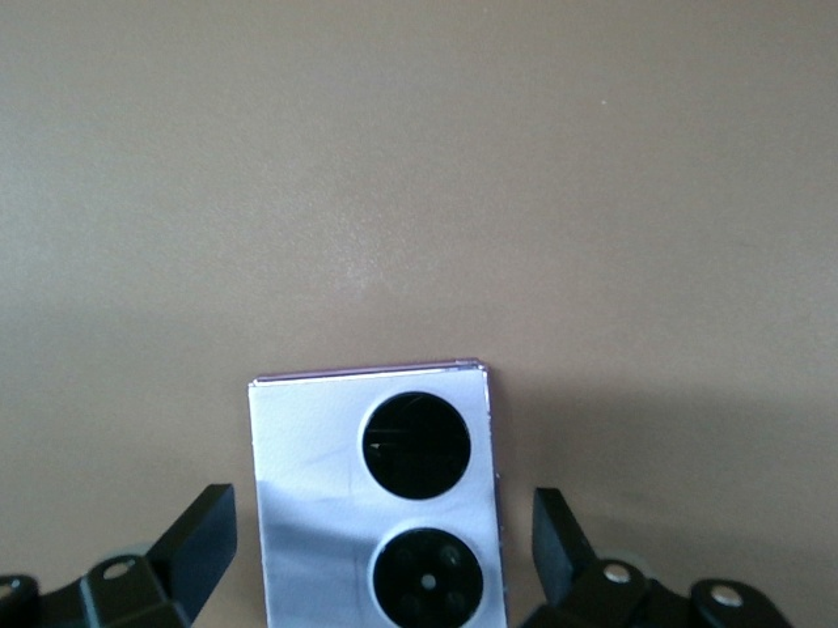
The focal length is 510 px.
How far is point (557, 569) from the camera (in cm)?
12.3
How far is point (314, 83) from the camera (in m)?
0.175
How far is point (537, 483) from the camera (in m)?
0.163
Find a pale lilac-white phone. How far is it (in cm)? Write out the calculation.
Pixel: (375, 497)
Opposite edges: (258, 512), (496, 493)
Apparent span = sqrt((496 - 258)**2 + (512 - 493)**2) = 239 px
Real span ~ 7.1 cm
Distance = focal length * real span / apparent span = 510 * 7.1 / 239 = 15.2 cm
